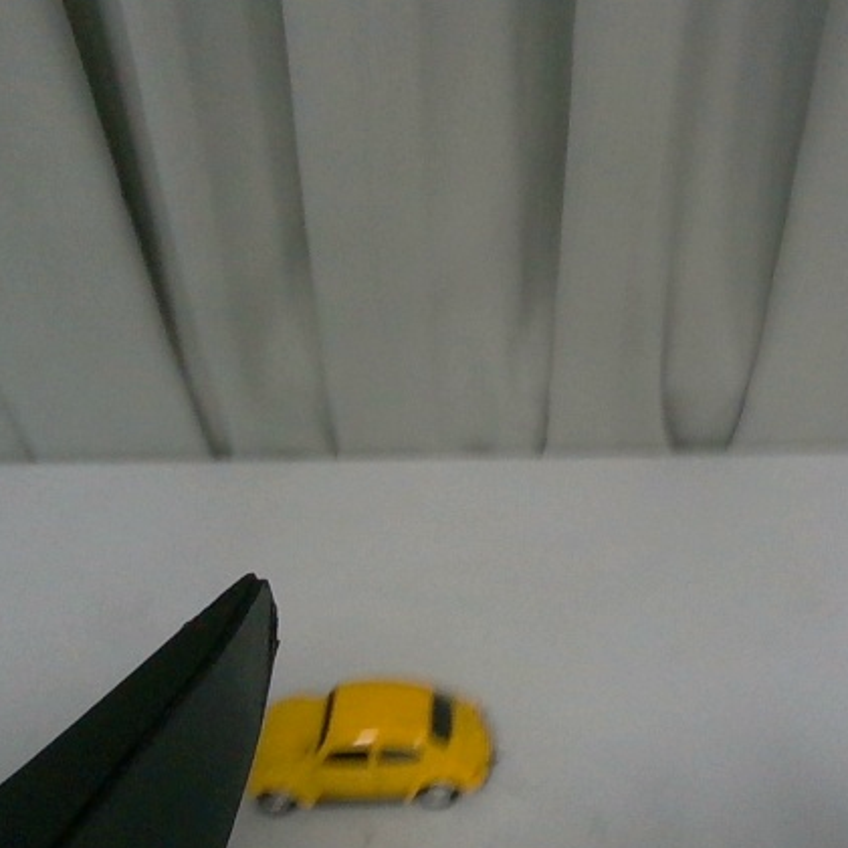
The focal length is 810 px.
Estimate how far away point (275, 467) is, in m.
0.56
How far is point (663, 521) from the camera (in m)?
0.51
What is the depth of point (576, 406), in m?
0.53
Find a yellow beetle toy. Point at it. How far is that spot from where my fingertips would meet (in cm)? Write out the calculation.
Where the fingertips would meet: pixel (562, 580), depth ~ 10.0 cm
Yellow beetle toy: pixel (374, 748), depth ~ 33.5 cm
Ahead = object depth - fingertip depth = 33.5 - 10.0 = 23.5 cm
Right of the fingertips ~ -6.0 cm
Down from the fingertips ~ 12.3 cm
Straight-line distance = sqrt(ahead**2 + right**2 + down**2) = sqrt(23.5**2 + (-6.0)**2 + 12.3**2) = 27.2 cm
